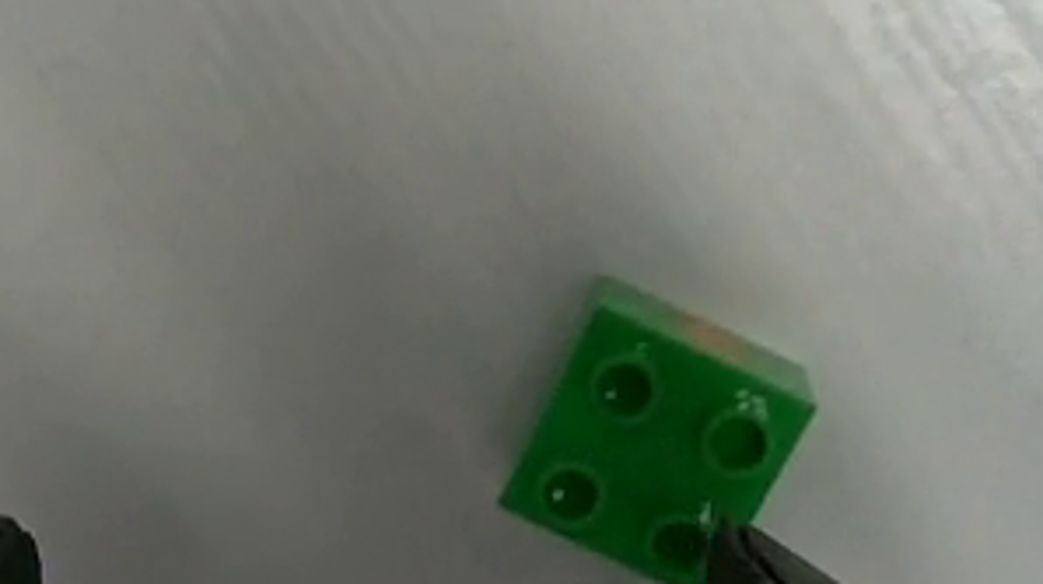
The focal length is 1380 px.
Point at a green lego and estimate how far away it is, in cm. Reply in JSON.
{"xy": [673, 421], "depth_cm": 17.7}
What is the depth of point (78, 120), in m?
0.199
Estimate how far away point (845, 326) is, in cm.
19.0
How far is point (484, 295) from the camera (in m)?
0.197
